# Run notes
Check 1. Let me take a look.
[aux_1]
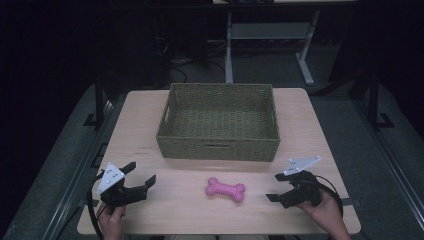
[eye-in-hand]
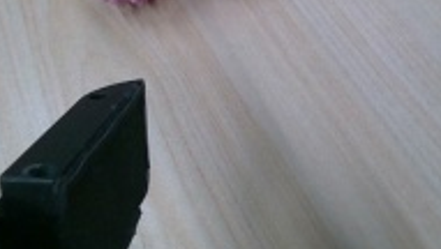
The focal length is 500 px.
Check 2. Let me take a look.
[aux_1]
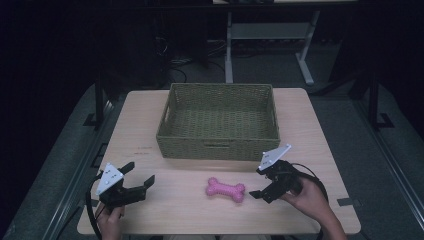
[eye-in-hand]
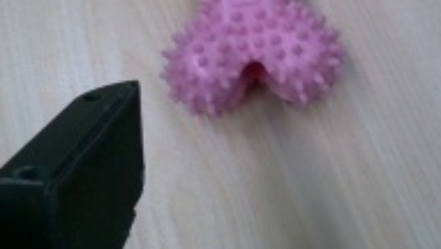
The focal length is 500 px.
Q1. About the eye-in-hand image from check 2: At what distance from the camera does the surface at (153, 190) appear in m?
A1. about 0.179m

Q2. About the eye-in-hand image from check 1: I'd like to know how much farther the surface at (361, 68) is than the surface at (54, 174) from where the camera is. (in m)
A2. about 0.087m

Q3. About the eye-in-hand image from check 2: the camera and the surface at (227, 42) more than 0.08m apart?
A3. yes

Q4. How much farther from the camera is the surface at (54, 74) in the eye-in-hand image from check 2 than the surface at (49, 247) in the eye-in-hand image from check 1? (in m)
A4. 0.125m

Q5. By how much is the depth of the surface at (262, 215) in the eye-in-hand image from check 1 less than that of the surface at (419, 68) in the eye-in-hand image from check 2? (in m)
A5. 0.025m

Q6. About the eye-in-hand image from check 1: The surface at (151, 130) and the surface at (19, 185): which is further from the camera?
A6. the surface at (151, 130)

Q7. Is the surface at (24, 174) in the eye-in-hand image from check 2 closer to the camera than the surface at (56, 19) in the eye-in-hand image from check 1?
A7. yes

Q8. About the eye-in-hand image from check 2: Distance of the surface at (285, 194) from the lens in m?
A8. about 0.171m

